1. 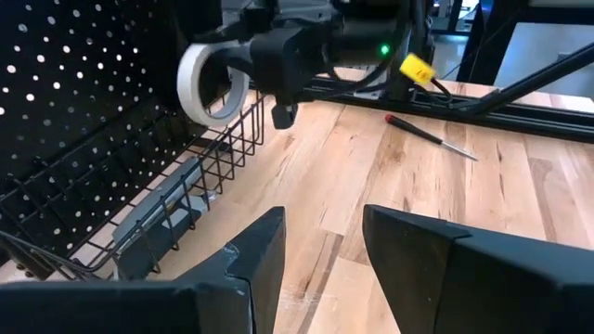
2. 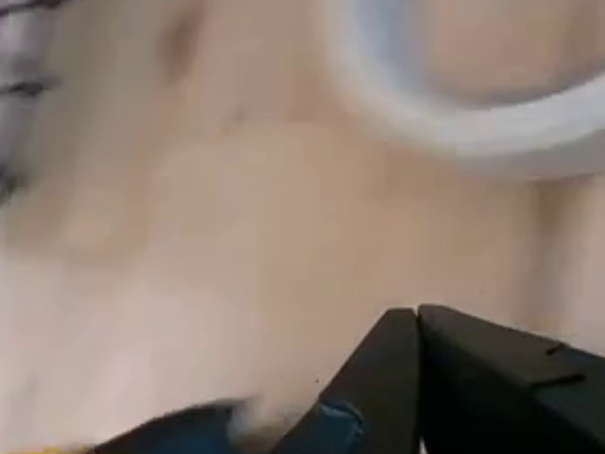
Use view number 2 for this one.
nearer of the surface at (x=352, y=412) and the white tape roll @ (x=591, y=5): surface at (x=352, y=412)
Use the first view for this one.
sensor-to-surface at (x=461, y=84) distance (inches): 26.1
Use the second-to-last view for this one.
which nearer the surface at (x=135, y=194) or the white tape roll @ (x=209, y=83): white tape roll @ (x=209, y=83)
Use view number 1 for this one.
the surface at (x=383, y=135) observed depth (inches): 20.7
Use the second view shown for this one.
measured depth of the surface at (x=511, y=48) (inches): 5.8
